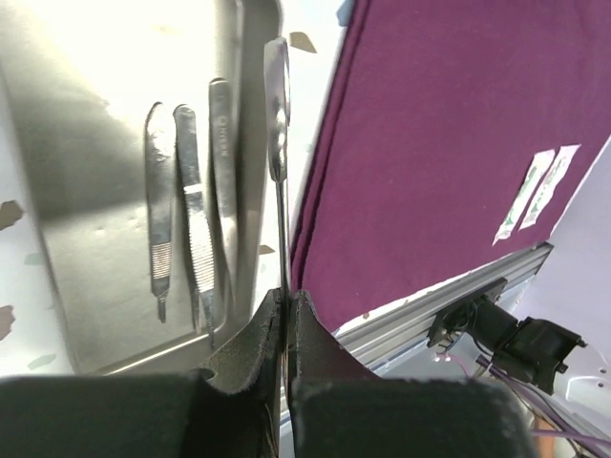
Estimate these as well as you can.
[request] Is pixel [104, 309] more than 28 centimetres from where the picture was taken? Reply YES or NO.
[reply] NO
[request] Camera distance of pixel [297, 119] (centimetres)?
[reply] about 19.6 centimetres
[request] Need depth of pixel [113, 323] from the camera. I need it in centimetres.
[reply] about 19.0 centimetres
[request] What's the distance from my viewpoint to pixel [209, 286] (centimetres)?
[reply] about 19.9 centimetres
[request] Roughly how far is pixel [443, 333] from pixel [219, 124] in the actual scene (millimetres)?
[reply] about 488 millimetres
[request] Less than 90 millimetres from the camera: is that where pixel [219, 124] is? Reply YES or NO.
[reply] NO
